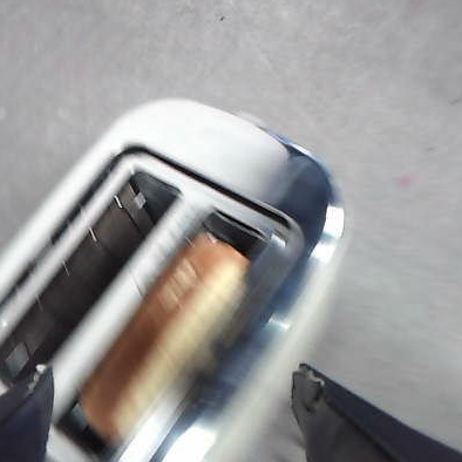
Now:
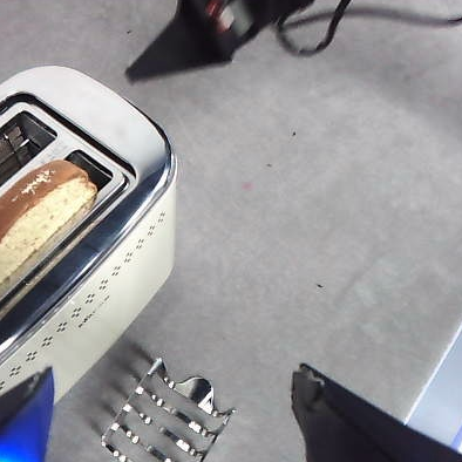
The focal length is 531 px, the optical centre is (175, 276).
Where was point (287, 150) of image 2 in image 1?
[450, 126]
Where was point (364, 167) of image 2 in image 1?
out of view
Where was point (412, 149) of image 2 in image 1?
out of view
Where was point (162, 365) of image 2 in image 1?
hidden
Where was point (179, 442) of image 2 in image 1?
out of view
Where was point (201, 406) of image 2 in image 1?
out of view
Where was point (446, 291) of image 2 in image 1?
out of view
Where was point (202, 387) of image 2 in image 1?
hidden
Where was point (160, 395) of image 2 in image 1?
out of view
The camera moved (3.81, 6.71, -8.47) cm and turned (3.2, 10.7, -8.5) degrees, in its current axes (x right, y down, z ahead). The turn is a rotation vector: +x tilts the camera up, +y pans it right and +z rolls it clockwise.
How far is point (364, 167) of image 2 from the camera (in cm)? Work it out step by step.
In image 1: out of view, so can't triangulate
Depth ≈ 58.4 cm
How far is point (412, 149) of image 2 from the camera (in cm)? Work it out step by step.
In image 1: out of view, so can't triangulate
Depth ≈ 59.3 cm
